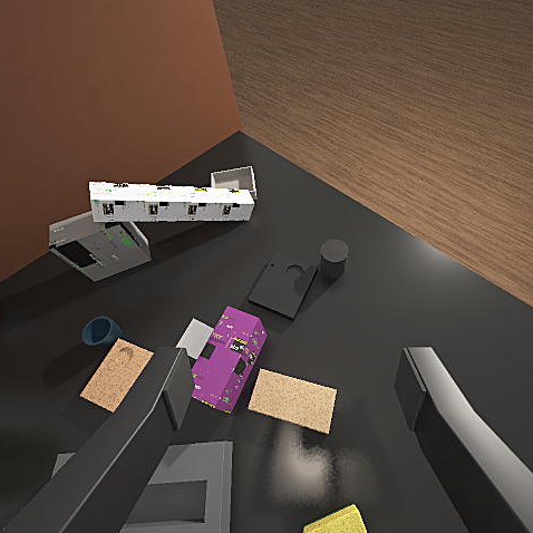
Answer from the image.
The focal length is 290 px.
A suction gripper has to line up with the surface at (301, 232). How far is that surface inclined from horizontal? approx. 0 deg
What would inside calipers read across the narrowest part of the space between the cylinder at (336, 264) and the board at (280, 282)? approx. 0.7cm
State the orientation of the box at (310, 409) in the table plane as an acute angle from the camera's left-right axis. approx. 18 deg
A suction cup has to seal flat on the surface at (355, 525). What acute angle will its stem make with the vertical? approx. 1 deg
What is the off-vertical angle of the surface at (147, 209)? approx. 0 deg
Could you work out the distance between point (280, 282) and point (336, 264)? approx. 9.6cm
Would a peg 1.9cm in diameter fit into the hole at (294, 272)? yes
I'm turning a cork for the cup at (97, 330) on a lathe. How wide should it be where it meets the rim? approx. 3.9cm
